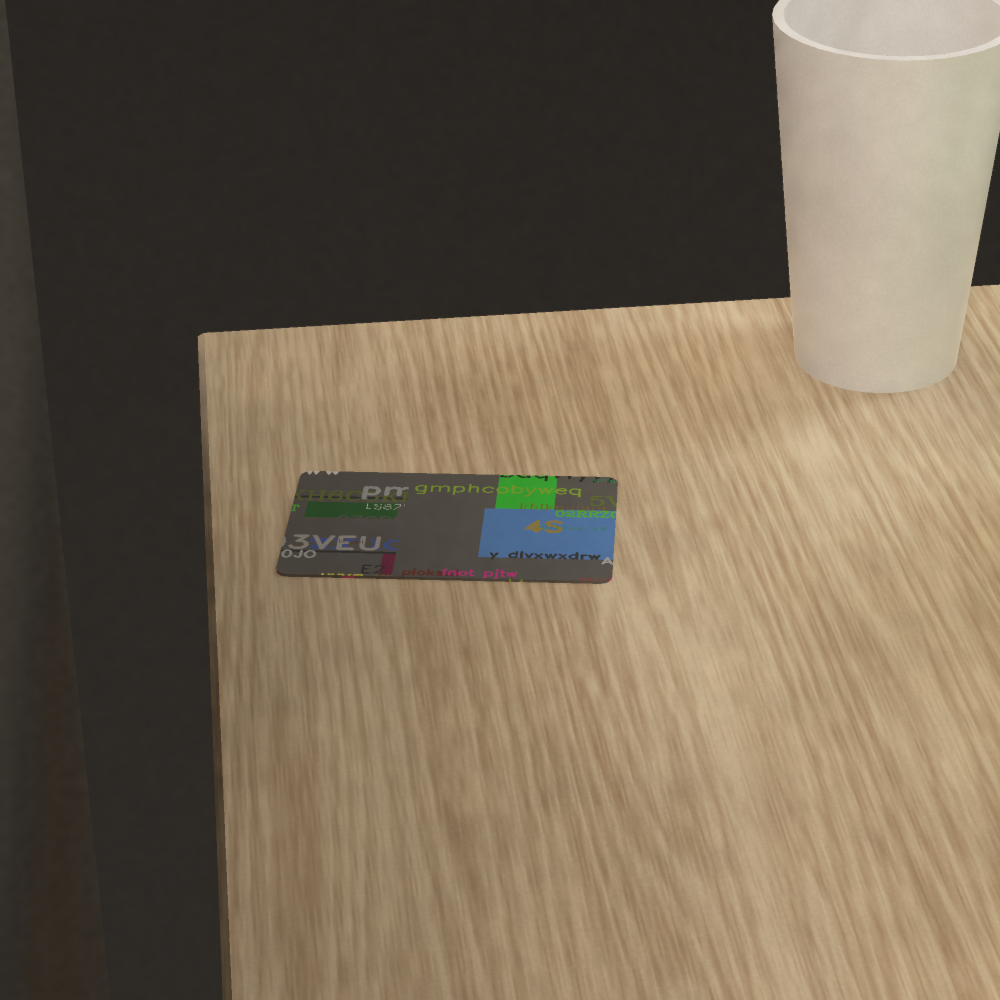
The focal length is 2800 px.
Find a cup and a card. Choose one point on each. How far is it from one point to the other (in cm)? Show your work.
Cup: pixel (884, 180), depth ≈ 75.8 cm
Card: pixel (451, 527), depth ≈ 73.3 cm
Gap across the image ≈ 15.0 cm
Depth gap = 75.8 - 73.3 = 2.5 cm
Total distance = √(gap across the image² + depth gap²) = √(15.0² + 2.5²) = 15.2 cm
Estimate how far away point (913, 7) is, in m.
0.795
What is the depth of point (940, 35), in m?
0.794
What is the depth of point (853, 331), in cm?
78.8
